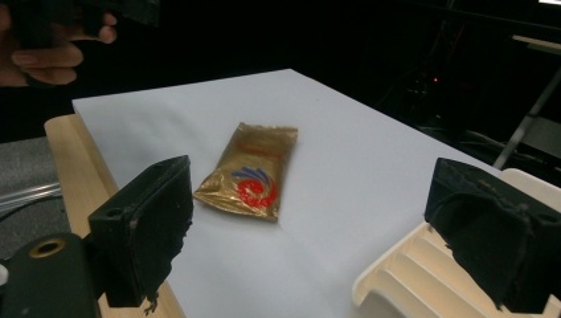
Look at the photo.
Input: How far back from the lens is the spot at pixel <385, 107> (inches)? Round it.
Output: 61
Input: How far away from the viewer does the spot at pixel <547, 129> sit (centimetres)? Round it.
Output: 137
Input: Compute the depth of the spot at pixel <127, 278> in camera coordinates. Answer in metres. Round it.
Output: 0.06
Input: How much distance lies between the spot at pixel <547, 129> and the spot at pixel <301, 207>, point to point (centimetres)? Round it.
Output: 163
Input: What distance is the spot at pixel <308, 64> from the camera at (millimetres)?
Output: 1166
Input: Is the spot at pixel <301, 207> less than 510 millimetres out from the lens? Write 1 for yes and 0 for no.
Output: 1
